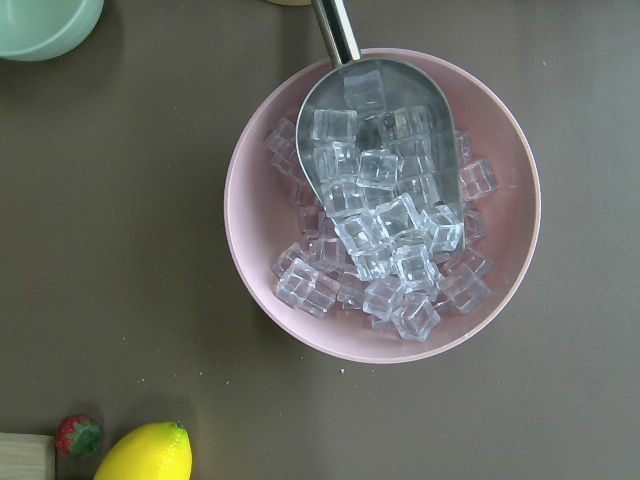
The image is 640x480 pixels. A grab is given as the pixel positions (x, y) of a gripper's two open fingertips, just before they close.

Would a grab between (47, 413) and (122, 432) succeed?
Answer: Yes

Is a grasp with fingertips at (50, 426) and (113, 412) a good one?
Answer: Yes

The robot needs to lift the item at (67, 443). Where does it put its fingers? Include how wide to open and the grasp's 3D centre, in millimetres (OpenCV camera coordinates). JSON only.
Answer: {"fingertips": [[66, 404], [104, 459]], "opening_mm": 56, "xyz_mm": [-201, 165, 393]}

